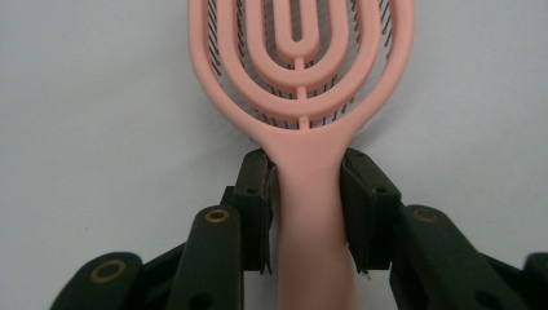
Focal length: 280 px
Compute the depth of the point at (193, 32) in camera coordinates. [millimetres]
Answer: 84 mm
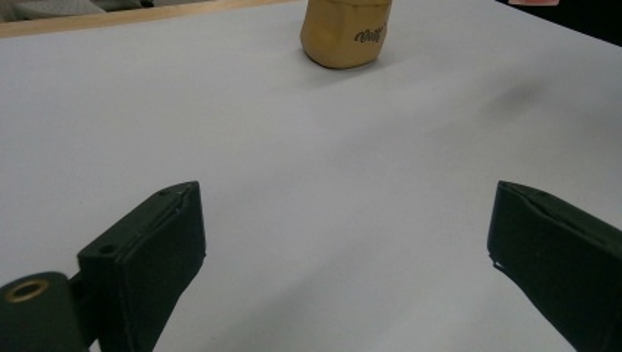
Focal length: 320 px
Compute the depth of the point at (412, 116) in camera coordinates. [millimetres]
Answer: 269 mm
